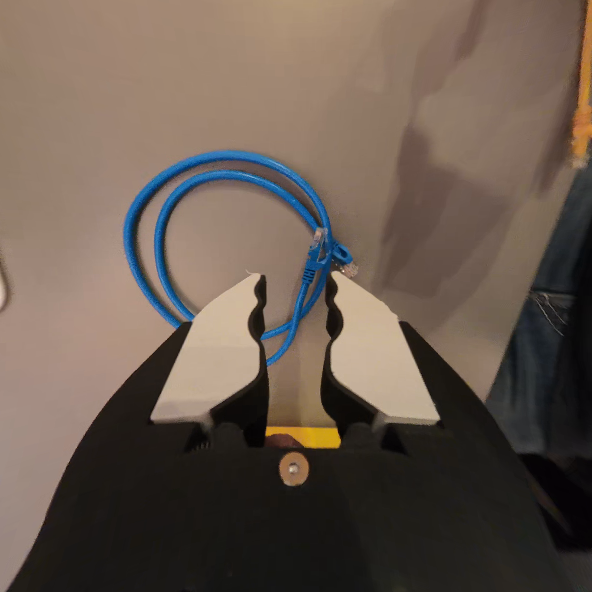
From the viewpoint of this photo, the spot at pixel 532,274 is 23.9 centimetres away.
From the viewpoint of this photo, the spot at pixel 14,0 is 13.7 centimetres away.
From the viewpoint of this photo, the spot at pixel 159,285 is 20.1 centimetres away.
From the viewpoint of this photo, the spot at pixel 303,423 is 26.8 centimetres away.
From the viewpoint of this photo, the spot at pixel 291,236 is 20.1 centimetres away.
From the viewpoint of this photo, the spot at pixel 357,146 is 18.4 centimetres away.
